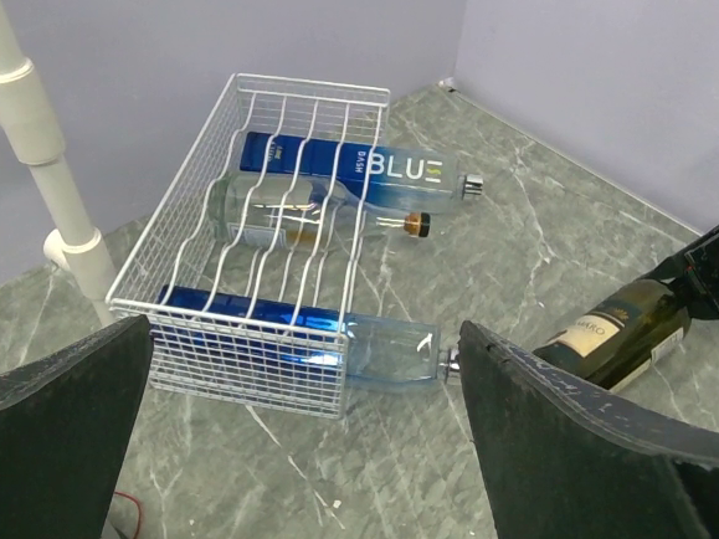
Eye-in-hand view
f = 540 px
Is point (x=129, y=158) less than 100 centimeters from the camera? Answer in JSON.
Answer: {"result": true}
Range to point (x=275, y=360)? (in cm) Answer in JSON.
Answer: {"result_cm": 45.4}
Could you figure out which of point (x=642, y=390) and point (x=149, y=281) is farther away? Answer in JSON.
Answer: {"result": "point (x=642, y=390)"}
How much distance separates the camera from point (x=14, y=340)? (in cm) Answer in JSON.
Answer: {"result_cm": 56.3}
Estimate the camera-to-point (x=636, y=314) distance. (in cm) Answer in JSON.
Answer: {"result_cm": 52.8}
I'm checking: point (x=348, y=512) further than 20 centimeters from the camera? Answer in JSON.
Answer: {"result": true}
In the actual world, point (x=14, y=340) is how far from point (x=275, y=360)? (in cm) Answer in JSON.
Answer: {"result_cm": 32.7}
